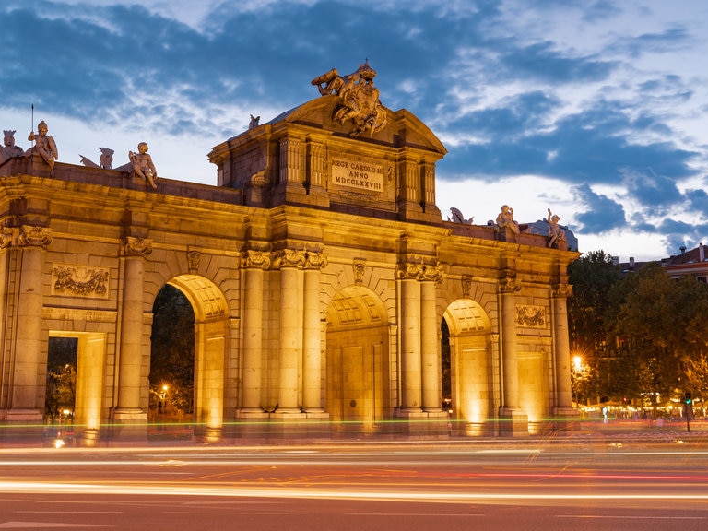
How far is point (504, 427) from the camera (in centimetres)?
4808

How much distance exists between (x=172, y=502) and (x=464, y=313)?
123 ft

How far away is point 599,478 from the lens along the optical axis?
20200 mm

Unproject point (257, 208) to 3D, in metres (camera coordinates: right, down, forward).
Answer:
(-4.40, -2.59, 40.40)

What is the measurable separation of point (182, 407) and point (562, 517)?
6045cm

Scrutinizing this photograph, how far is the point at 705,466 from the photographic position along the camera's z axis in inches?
965

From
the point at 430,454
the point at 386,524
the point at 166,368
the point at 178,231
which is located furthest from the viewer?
the point at 166,368

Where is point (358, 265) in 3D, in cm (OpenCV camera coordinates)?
(20, 2, 4332)

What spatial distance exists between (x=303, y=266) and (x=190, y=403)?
111 feet

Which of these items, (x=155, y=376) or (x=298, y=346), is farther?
(x=155, y=376)

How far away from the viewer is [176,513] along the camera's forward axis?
44.8 feet

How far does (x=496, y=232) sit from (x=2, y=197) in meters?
27.1

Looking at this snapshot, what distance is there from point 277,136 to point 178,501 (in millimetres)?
28496

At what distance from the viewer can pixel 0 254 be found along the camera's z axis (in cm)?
3590

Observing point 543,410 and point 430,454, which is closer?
point 430,454

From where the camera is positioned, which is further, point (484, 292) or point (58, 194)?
point (484, 292)

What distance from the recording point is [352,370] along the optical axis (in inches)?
1824

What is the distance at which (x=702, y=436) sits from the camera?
43201mm

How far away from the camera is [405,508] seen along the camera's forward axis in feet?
47.2

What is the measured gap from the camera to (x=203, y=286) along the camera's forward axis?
41.0 m

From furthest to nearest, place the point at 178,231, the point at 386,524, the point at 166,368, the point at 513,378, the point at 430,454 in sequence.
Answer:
the point at 166,368, the point at 513,378, the point at 178,231, the point at 430,454, the point at 386,524

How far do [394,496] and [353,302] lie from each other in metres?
29.8

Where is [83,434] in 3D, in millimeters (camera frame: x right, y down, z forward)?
(-11246, 7033, 36490)
